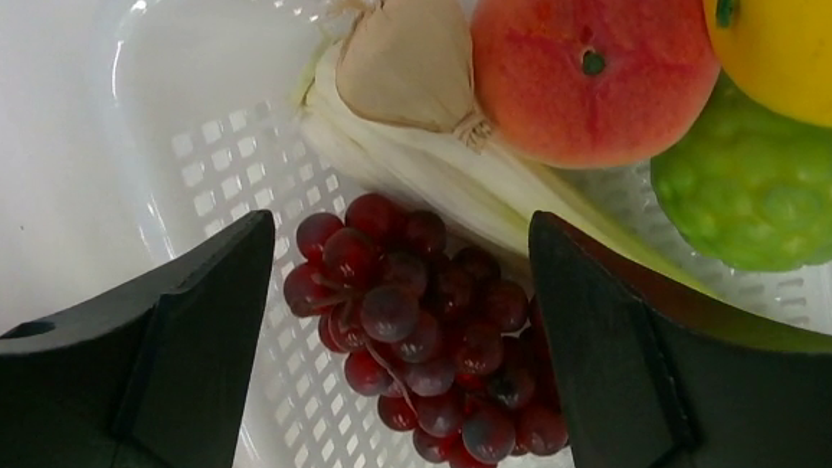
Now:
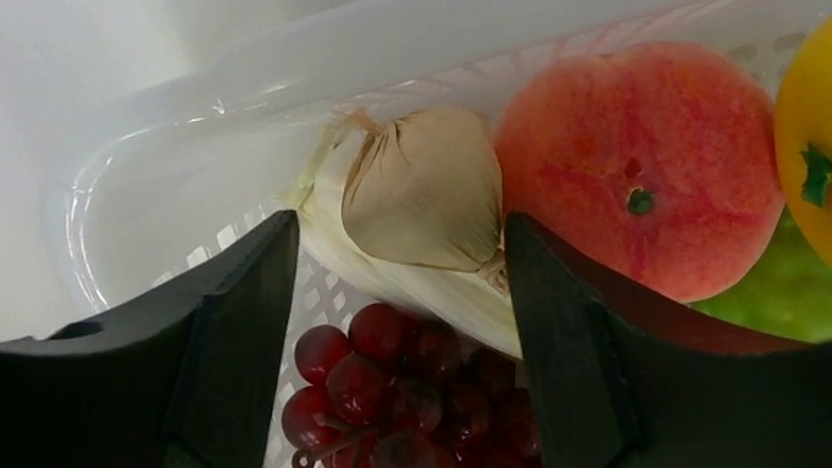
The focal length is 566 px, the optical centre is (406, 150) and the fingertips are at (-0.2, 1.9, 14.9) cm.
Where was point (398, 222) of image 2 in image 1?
[382, 80]
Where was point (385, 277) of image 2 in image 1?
[376, 161]
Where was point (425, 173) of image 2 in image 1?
[405, 30]
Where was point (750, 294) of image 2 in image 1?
[697, 153]
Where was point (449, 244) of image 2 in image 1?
[426, 97]
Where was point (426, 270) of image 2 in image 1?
[410, 137]
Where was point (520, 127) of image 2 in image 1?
[489, 5]
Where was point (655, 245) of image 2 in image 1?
[606, 99]
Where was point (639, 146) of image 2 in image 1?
[590, 13]
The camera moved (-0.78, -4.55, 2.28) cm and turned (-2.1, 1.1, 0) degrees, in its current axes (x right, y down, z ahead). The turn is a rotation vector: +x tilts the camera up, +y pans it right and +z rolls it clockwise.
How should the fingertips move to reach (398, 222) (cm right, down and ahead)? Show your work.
Match in image 1: (382, 80)
Lens distortion: small
Without the rotation = (382, 80) rotated by (2.1, -1.1, 0) degrees = (371, 59)
Disparity in y = 59 - 222 = -163 px
Pixels from centre = 59 - 150 = -91 px
Depth = (focal length * move down - pixels from centre * move ahead) / disparity = (566 * (-4.55) - (-91) * 2.28) / (-163) = (-2575.3 - (-207.48)) / (-163) = -2367.82 / (-163) = 14.5 cm
Right of the camera = (x - centre x) * depth / focal length = (398 - 406) * 14.5 / 566 = -0.2 cm
Down from the camera = (y - centre y) * depth / focal length = (222 - 150) * 14.5 / 566 = 1.8 cm
Offset = (right, down, depth) - fingertips = (-0.2, 1.8, 14.5) - (-0.2, 1.9, 14.9) = (0.0, -0.1, -0.4) cm
If I closed now, would that point be between the fingertips? yes
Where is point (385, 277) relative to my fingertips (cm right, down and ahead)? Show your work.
Match in image 1: (376, 161)
Lens distortion: small
Without the rotation = (376, 161) rotated by (2.1, -1.1, 0) degrees = (365, 140)
Disparity in y = 140 - 277 = -137 px
Pixels from centre = 140 - 150 = -10 px
Depth = (focal length * move down - pixels from centre * move ahead) / disparity = (566 * (-4.55) - (-10) * 2.28) / (-137) = (-2575.3 - (-22.8)) / (-137) = -2552.5 / (-137) = 18.6 cm
Right of the camera = (x - centre x) * depth / focal length = (385 - 406) * 18.6 / 566 = -0.7 cm
Down from the camera = (y - centre y) * depth / focal length = (277 - 150) * 18.6 / 566 = 4.2 cm
Offset = (right, down, depth) - fingertips = (-0.7, 4.2, 18.6) - (-0.2, 1.9, 14.9) = (-0.5, 2.3, 3.7) cm
If I closed now, would that point be between the fingertips? no
